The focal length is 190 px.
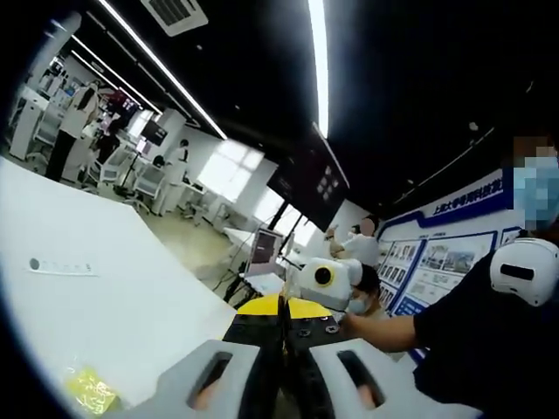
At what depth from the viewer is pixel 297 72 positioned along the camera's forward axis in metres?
1.98

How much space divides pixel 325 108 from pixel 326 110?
0.103 feet

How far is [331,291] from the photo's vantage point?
0.688 feet

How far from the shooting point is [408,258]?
213.7 cm

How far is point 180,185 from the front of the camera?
11.094 ft

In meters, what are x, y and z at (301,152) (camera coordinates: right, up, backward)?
(0.077, 0.236, -0.736)

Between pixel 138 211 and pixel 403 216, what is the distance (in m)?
5.01

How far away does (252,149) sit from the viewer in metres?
5.45

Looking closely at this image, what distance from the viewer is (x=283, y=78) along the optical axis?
221.5 centimetres

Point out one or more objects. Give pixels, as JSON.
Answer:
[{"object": "blue wall board", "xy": [454, 229]}, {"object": "white table", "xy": [105, 288]}]

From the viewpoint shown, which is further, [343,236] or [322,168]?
[343,236]

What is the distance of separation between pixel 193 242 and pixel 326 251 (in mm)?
3068

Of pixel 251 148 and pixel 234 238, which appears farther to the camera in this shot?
pixel 251 148

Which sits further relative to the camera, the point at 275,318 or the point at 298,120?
the point at 298,120

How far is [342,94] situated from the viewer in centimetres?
191.0

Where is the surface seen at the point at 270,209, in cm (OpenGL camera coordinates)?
(-34.1, -0.7, -496.5)

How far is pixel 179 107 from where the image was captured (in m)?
4.74

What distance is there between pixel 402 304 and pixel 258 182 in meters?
4.53
